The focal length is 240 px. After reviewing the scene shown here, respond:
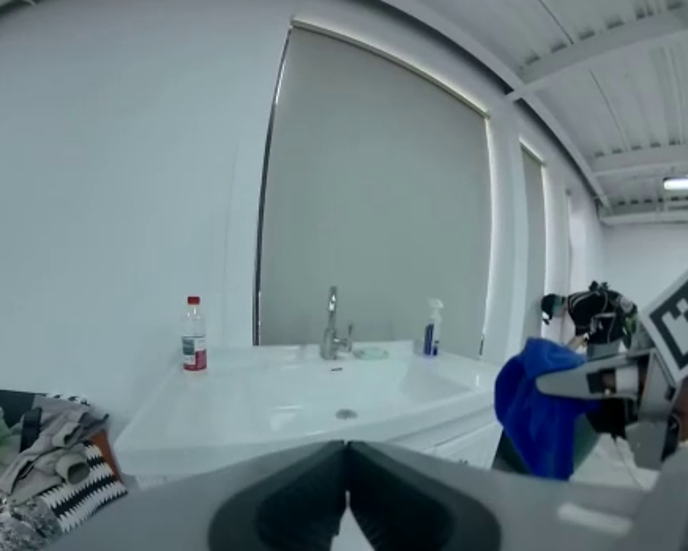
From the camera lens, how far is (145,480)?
0.715ft

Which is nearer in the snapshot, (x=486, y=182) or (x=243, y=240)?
(x=243, y=240)

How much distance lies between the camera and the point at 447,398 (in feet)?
1.488

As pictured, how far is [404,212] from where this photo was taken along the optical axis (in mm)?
1245

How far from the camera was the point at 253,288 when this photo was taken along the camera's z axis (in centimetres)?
77.5

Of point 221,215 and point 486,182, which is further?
point 486,182

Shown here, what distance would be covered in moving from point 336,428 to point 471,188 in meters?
1.671

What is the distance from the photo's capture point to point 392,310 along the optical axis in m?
1.192

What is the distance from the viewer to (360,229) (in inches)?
44.64

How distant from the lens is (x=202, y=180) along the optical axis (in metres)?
0.717

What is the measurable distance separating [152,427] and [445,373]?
73.4cm

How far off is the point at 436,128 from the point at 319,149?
0.838m

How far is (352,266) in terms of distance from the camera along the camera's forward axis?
1110mm

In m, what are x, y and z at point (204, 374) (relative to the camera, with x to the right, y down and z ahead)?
(-0.359, 0.242, 0.514)

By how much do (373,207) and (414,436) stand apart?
3.283 ft

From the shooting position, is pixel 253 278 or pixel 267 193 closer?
pixel 253 278

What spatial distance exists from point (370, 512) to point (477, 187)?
186.1cm

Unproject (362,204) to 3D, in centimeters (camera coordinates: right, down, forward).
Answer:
(8.7, -34.2, 114.6)

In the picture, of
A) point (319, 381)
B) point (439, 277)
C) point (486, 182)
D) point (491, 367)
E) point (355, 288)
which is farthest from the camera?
point (486, 182)

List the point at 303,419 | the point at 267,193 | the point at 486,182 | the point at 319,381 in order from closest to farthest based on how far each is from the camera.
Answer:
the point at 303,419
the point at 319,381
the point at 267,193
the point at 486,182

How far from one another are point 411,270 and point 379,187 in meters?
0.457

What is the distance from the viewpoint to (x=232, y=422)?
1.057 feet

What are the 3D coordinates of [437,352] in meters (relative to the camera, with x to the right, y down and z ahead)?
(0.388, 0.307, 0.899)
